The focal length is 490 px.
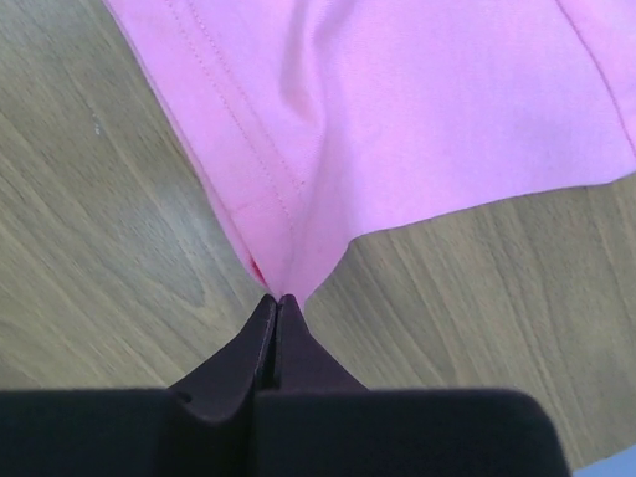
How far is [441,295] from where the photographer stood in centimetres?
22.0

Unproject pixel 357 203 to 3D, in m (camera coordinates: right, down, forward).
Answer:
(0.015, -0.014, 0.196)

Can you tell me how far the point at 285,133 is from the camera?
18.3 cm

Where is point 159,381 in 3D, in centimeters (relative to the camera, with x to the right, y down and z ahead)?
(-7.3, 6.6, 22.1)

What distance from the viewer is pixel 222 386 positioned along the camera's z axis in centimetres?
8.1

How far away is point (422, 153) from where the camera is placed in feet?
0.629

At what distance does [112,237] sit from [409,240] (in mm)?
122

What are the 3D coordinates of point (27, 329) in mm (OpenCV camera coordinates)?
(-125, 39, 203)

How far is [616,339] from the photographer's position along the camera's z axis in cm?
24.2

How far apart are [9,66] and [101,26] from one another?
0.117 feet

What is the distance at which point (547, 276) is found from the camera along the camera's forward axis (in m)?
0.223

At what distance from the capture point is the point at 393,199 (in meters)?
0.198

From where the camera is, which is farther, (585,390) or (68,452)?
(585,390)

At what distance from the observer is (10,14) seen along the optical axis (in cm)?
15.8

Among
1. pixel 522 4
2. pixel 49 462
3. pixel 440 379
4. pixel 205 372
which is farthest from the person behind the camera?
pixel 440 379

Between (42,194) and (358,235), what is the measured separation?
0.125 m

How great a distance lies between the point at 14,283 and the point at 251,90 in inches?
4.95

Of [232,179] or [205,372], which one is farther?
[232,179]

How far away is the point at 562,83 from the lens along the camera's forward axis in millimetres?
188

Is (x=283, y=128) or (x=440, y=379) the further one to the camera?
(x=440, y=379)

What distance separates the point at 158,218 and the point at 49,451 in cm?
16.8

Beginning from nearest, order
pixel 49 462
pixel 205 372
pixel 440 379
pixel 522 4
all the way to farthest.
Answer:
pixel 49 462 → pixel 205 372 → pixel 522 4 → pixel 440 379

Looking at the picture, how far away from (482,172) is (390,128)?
1.68 inches
